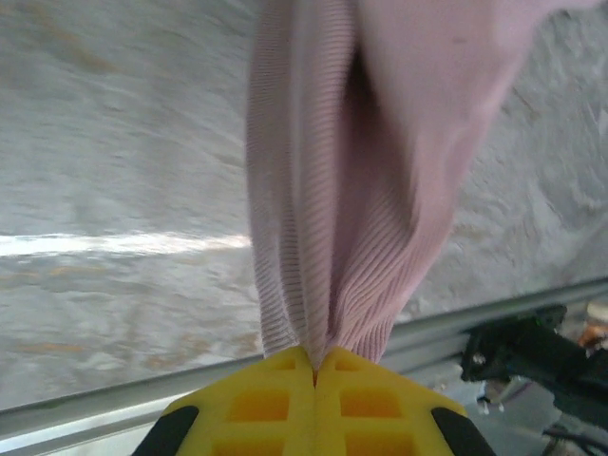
Operator: camera to pixel (x=310, y=231) distance pls
Robot: Roughly 0.094 m from the viewpoint.
Operator: From this vantage point, how far off is pixel (x=191, y=369)?
Robot: Somewhere near 0.231 m.
Operator: Which is more close to camera, pixel (x=39, y=318) or pixel (x=480, y=408)?
Robot: Pixel (x=39, y=318) is the nearer one.
Operator: At what distance from the camera does pixel (x=220, y=19) appear?
Robot: 0.170 m or so.
Operator: i need the depth for pixel (x=176, y=102)
Robot: Depth: 0.173 m.
Operator: What's the depth to pixel (x=103, y=178)?
Robot: Approximately 0.168 m.
Operator: Distance of pixel (x=103, y=178) relative to pixel (x=310, y=231)?
Robot: Close to 0.122 m.
